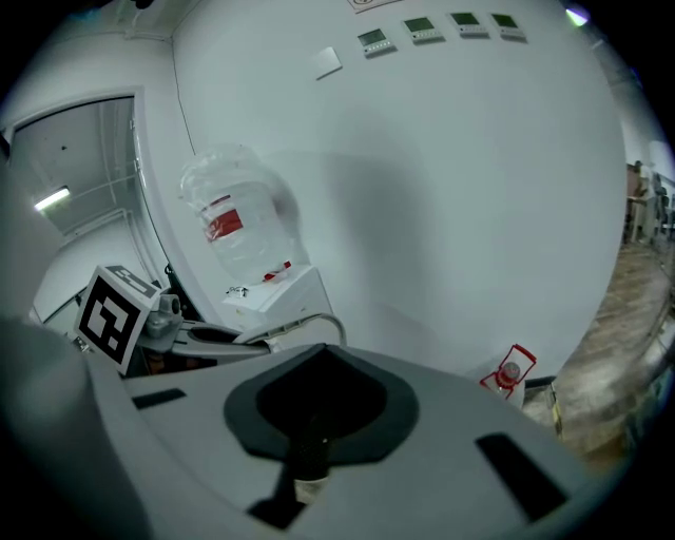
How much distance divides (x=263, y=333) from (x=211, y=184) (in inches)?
15.82

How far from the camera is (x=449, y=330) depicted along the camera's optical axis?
467 millimetres

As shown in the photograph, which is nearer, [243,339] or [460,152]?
[243,339]

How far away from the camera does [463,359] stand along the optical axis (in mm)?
493

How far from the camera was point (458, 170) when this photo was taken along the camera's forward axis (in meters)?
0.270

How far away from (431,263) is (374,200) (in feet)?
0.749

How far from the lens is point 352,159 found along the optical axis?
0.358 m

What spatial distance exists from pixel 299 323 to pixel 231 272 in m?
0.394

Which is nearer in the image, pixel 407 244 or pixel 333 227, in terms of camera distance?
pixel 407 244

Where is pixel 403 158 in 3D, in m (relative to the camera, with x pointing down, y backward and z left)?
(-0.254, -0.311, -0.158)

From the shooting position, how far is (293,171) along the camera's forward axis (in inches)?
17.13

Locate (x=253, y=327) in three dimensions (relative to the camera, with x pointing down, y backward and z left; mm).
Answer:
(186, -452, 256)

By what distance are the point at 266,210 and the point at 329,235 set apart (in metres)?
0.204

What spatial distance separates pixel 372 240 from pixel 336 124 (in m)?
0.327

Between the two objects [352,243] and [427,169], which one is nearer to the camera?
[427,169]

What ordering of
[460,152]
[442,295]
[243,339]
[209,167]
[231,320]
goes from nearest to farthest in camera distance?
[243,339] → [460,152] → [209,167] → [442,295] → [231,320]

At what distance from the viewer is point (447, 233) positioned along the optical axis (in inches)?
13.64

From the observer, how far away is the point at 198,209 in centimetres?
34.8

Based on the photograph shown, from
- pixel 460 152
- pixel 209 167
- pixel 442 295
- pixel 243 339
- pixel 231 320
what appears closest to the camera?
pixel 243 339

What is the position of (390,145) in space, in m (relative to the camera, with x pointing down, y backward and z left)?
(-0.287, -0.306, -0.129)

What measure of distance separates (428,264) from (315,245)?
35.6 cm

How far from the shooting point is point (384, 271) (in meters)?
0.474

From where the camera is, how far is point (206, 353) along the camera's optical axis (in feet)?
0.361
